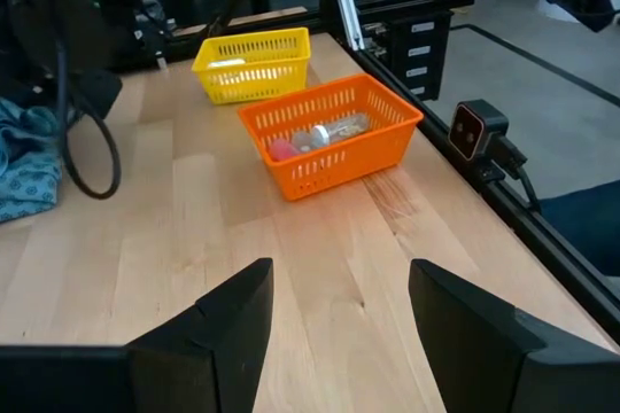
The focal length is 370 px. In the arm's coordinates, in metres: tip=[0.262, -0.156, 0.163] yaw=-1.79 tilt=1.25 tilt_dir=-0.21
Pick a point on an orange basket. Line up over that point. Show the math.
Orange basket: pixel (315, 171)
Going straight down, the gripper lands: below the image
Error right in the image ≈ -0.003 m
Error up in the image ≈ 0.225 m
Image right, in the arm's axes = (cos(yaw), sin(yaw)) = (cos(-1.79), sin(-1.79)) = (-0.217, -0.976)
Image up, in the arm's axes = (-sin(yaw), cos(yaw)) = (0.976, -0.217)
Move = error right × image right + error up × image up = -0.003 × (-0.217, -0.976) + 0.225 × (0.976, -0.217) = (0.220, -0.046) m
Goal = tip + move = (0.262, -0.156) + (0.220, -0.046) = (0.482, -0.202) m
Length of the move = √(0.220² + (-0.046)²) = 0.225 m
Lined up before moving (within 0.02 m)? 0.225 ≥ 0.02, so no
